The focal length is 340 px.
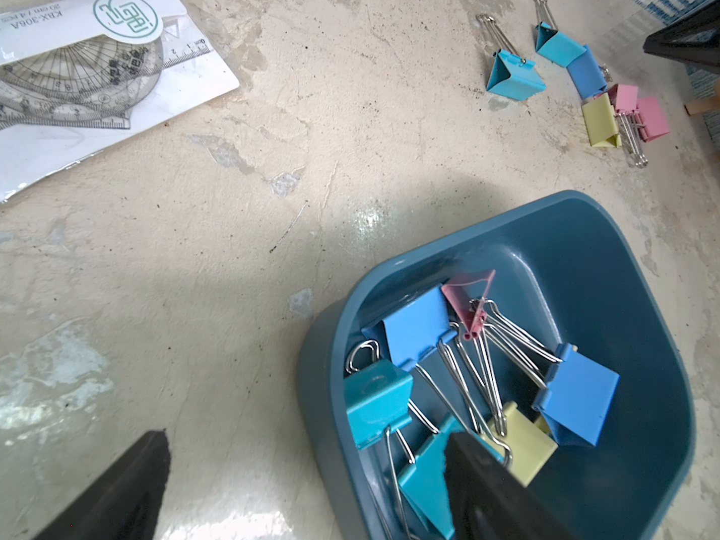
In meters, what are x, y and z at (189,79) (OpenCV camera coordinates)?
(-0.094, -0.099, 0.172)

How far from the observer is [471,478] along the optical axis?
8.3 centimetres

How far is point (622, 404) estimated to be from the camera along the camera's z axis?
0.829 feet

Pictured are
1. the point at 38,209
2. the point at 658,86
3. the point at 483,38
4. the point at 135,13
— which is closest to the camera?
the point at 38,209

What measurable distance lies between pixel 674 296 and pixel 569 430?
0.277 meters

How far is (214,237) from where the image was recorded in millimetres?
165

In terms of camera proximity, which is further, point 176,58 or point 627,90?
point 627,90

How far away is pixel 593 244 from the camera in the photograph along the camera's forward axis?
247 millimetres

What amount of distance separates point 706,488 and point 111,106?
0.525 metres

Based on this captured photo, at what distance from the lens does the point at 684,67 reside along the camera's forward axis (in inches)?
25.12

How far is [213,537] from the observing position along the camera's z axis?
5.50 inches

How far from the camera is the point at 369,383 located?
6.78 inches

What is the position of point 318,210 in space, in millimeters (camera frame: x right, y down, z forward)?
(-26, -34, 200)

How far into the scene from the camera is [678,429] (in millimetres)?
227

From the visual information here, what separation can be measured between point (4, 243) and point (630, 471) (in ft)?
1.094

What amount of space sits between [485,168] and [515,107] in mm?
91

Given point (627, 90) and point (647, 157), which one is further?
point (647, 157)

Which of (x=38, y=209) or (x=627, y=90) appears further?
(x=627, y=90)

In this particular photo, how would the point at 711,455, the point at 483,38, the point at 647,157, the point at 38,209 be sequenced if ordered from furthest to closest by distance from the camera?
the point at 647,157
the point at 711,455
the point at 483,38
the point at 38,209

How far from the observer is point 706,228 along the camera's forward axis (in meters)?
0.499

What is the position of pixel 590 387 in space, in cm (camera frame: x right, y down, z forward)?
(14.0, 6.8, 23.3)

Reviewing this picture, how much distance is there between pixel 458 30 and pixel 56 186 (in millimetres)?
336

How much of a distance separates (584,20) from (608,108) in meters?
0.168
